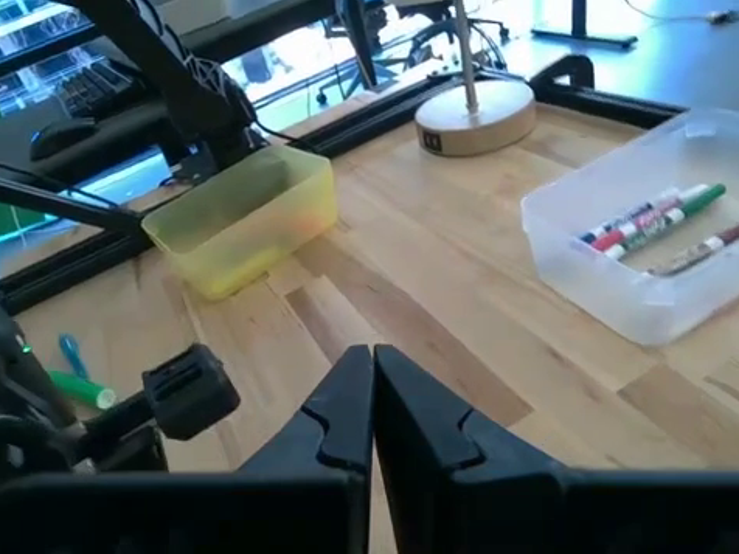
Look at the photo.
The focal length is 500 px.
**Question:** Estimate how far from the lens the point at (727, 447) is.
**Answer:** Around 0.277 m.

**Question:** which is deeper the point at (52, 467) or the point at (561, 432)
**Answer:** The point at (561, 432).

**Question:** Can you tell how far the point at (115, 394) is from the camera?
**Answer:** Around 0.414 m.

